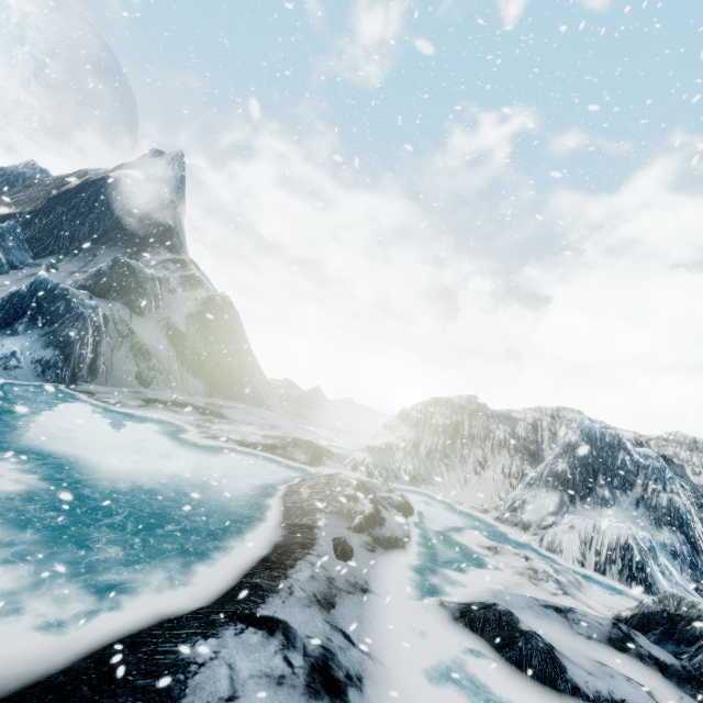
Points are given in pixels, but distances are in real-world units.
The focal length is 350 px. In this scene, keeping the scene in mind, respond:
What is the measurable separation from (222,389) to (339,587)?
28554 millimetres

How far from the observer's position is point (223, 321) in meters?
35.6

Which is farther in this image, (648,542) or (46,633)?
(648,542)

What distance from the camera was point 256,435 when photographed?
56.7 feet

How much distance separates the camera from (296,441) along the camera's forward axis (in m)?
16.9

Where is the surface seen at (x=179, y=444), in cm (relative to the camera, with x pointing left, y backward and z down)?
(668, -1366, 361)

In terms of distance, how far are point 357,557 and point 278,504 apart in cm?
304

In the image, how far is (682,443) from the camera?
18.2 m

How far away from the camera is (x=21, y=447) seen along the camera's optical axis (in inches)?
367

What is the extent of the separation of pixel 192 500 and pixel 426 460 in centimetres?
1226

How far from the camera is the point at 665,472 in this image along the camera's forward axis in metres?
15.2

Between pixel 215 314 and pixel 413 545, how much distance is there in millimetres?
31615

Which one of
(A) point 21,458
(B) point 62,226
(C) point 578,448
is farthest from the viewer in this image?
(B) point 62,226

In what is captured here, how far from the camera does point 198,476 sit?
10.8m

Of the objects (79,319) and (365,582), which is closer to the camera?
(365,582)

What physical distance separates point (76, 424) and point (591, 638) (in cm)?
1645

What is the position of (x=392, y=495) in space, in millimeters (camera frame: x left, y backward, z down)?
(-1397, -11922, 4899)

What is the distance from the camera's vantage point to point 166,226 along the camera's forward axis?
45.0 m

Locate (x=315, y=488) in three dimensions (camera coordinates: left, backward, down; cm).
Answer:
(102, -1005, 391)

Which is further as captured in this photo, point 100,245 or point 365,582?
point 100,245

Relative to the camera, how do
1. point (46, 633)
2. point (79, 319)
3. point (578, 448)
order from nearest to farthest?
point (46, 633)
point (578, 448)
point (79, 319)

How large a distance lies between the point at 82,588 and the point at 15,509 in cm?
282

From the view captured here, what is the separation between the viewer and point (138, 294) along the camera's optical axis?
30672mm
